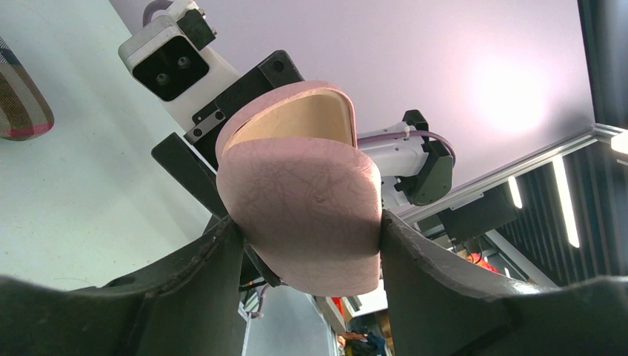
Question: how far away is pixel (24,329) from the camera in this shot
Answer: 3.9 cm

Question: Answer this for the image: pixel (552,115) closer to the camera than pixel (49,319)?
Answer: No

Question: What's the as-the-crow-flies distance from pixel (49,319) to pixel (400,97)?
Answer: 81.3 cm

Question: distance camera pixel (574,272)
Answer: 356.7 cm

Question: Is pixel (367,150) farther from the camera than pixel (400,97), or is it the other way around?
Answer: Pixel (400,97)

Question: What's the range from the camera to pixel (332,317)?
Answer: 101.1 cm

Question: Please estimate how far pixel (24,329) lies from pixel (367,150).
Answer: 37.9 cm

